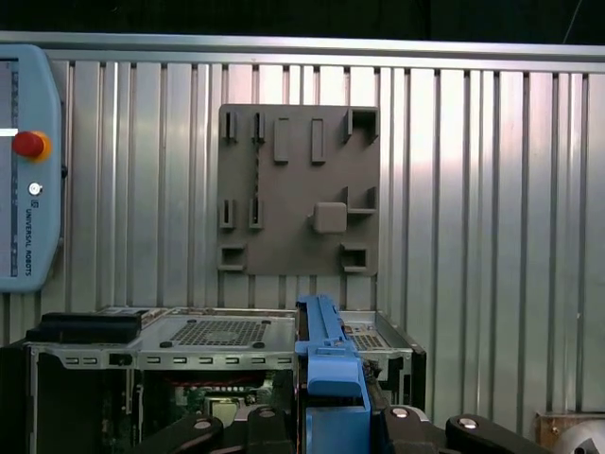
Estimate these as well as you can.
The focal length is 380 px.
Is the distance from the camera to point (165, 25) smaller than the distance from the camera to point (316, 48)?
No
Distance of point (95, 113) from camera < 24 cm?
No
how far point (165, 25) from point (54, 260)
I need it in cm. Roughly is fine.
112 cm
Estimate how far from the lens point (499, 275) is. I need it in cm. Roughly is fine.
49 cm
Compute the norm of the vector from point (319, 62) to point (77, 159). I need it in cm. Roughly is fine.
34 cm
